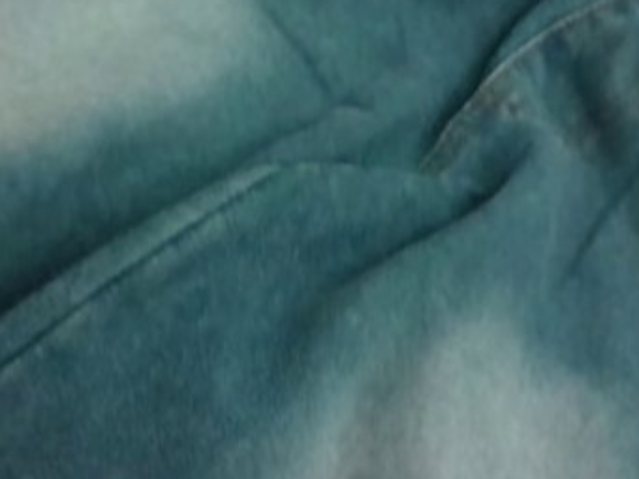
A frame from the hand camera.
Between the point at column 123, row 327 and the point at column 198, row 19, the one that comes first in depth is the point at column 123, row 327.
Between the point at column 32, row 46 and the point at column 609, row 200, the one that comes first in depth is the point at column 32, row 46.
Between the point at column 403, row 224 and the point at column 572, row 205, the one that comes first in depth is the point at column 403, row 224.
